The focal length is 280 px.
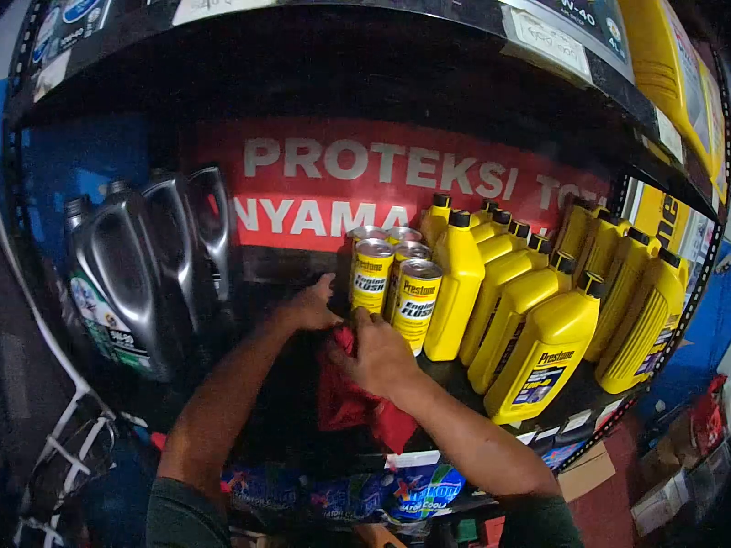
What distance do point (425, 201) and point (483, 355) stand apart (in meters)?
0.34

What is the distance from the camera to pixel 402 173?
551 mm

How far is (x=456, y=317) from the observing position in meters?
0.41

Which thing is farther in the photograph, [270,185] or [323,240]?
[323,240]

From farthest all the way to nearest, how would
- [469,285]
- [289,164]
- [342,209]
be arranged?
[342,209] → [289,164] → [469,285]

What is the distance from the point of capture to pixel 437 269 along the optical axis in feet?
1.39

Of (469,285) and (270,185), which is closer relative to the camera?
(469,285)

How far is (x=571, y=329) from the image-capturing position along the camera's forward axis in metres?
0.26

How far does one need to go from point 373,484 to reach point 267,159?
0.69 meters

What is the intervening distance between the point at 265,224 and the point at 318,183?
5.77 inches

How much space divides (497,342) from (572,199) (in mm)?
468

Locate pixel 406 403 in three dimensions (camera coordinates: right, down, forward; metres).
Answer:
(0.051, 0.157, 0.316)

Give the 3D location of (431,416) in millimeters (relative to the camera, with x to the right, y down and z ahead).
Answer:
(81, 170, 300)

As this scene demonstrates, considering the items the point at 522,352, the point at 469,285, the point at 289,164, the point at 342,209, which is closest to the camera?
the point at 522,352

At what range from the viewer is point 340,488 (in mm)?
438

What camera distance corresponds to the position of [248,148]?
49.7cm

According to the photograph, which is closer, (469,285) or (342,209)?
(469,285)

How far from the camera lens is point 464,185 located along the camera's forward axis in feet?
1.82

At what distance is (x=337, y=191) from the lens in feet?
1.82

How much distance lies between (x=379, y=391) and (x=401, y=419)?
0.05 m

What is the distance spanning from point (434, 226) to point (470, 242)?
3.53 inches

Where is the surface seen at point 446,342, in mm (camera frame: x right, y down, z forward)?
(131, 110, 430)

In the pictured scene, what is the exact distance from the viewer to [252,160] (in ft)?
1.66
